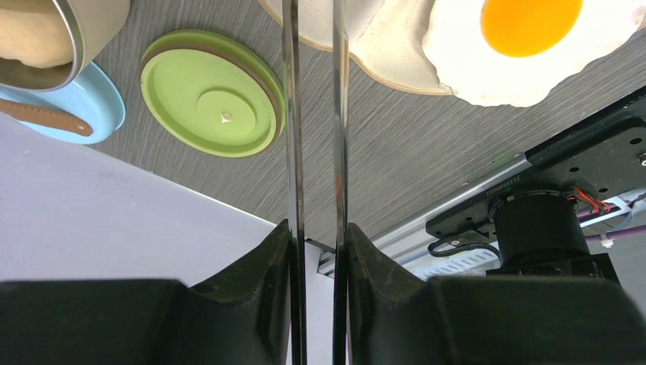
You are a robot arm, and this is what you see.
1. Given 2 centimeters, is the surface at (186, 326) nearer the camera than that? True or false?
False
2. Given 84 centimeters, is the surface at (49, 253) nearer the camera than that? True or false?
True
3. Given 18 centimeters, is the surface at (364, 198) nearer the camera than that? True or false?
False
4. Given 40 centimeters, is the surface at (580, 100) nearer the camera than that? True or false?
True
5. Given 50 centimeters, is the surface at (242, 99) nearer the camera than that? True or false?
True
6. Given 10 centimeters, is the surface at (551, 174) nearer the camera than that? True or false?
False
